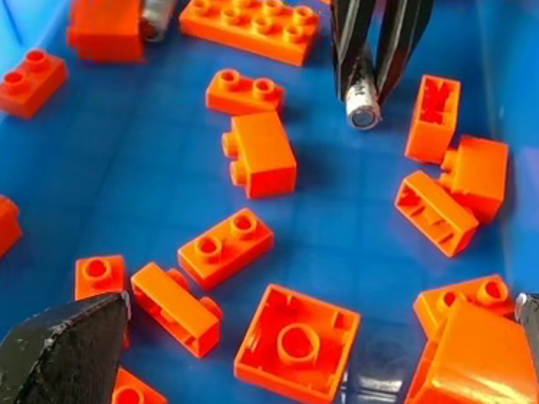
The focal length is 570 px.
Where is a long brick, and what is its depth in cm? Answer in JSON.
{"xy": [252, 25], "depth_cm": 25.5}
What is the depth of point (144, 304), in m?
0.180
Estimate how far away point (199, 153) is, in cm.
22.7
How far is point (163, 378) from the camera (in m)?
0.173
